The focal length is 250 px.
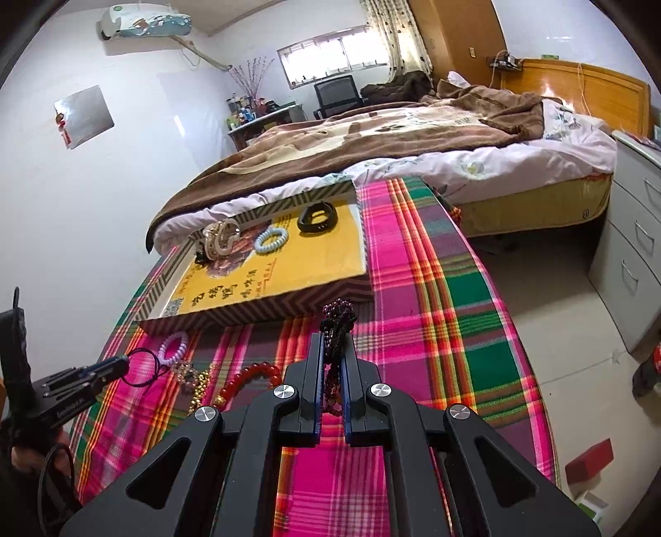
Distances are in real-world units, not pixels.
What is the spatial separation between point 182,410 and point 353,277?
210 millimetres

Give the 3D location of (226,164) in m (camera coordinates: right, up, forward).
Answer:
(-0.489, 0.540, 1.063)

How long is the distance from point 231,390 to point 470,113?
1.536m

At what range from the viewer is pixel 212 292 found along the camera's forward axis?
1.049 ft

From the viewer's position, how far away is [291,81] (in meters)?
2.184

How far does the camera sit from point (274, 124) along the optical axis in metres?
2.312

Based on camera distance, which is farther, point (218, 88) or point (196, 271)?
point (218, 88)

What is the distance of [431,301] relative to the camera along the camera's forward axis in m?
0.210

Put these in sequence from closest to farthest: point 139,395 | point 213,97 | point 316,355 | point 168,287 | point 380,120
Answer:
point 316,355, point 139,395, point 168,287, point 380,120, point 213,97

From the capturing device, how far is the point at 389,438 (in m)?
0.063

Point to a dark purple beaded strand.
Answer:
(337, 320)

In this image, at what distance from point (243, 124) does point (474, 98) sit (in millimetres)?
2249

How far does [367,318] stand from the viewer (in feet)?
0.717

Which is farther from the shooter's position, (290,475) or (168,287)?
(168,287)

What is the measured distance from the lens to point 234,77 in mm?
2118

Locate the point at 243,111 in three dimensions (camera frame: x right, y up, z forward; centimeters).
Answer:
(-92.6, 180.6, 222.3)

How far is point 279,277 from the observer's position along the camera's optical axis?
0.978 ft

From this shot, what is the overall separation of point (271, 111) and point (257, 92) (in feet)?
1.132
